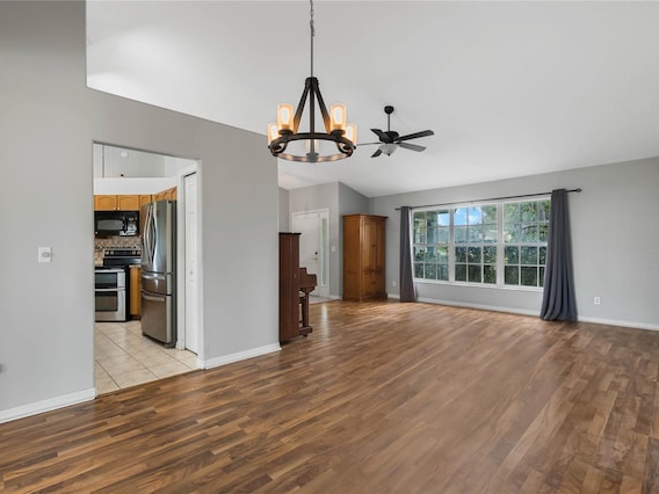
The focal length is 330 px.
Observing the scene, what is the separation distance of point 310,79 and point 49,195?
7.06 feet

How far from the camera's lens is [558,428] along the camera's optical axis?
2.29 meters

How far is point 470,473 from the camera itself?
1832mm

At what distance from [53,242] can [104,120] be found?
3.48ft

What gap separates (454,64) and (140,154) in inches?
252

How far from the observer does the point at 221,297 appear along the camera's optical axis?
3.43m

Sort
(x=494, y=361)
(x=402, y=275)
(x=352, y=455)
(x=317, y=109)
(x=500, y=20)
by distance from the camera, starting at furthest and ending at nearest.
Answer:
(x=402, y=275) → (x=317, y=109) → (x=494, y=361) → (x=500, y=20) → (x=352, y=455)

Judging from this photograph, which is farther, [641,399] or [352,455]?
[641,399]

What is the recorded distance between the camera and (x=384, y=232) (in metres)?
8.26

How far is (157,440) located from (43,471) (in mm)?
561

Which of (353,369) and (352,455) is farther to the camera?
(353,369)

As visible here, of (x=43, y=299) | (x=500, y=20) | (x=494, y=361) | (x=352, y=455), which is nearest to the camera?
(x=352, y=455)

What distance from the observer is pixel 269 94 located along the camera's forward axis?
4.47 metres

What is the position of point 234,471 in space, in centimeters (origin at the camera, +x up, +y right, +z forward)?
(-123, -52, 182)

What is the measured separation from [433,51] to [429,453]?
3.58 meters

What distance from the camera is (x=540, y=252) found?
608 cm

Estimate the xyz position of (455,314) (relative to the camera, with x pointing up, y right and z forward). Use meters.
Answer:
(-1.22, 2.27, 6.09)

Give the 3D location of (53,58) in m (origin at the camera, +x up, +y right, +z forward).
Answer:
(1.43, -2.10, 2.51)

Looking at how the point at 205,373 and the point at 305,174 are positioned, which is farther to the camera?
the point at 305,174

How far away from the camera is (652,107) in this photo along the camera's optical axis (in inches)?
155

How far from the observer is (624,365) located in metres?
3.50

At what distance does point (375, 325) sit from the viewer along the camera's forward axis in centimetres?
532

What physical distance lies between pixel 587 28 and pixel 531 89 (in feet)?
2.95
